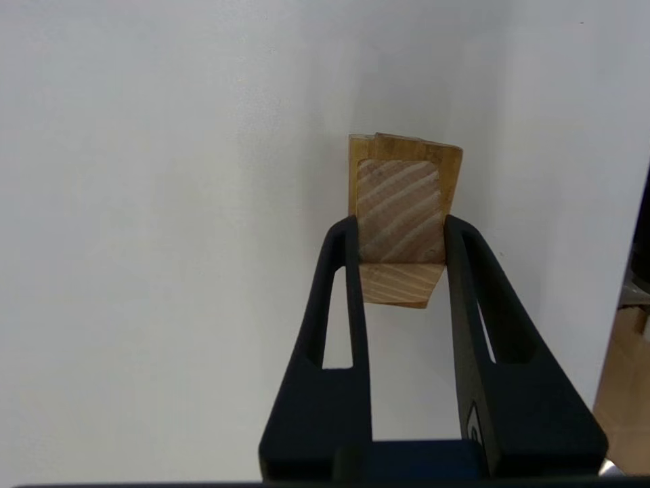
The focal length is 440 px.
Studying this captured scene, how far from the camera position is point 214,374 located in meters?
0.220

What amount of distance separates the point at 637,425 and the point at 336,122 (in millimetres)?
1418

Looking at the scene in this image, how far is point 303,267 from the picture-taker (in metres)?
0.201

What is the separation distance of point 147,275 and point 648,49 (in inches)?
9.36

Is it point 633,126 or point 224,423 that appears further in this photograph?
point 224,423

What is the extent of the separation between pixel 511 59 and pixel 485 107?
0.021 m

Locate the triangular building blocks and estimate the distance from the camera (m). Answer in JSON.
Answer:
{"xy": [399, 224], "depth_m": 0.122}

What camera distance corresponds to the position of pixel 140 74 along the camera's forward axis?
6.99 inches

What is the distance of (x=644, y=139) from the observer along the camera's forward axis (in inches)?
7.11

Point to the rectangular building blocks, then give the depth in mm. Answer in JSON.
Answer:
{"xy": [451, 163], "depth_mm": 126}

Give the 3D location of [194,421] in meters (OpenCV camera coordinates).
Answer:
(-0.065, 0.090, 0.229)

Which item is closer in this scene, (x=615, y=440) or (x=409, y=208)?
(x=409, y=208)

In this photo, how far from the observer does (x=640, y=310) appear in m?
1.015

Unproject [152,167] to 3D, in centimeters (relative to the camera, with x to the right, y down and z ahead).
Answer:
(-7.0, -3.1, 18.9)

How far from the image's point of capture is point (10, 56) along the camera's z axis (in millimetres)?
177

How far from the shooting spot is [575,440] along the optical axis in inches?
2.42

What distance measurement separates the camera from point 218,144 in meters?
0.185

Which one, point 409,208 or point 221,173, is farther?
point 221,173
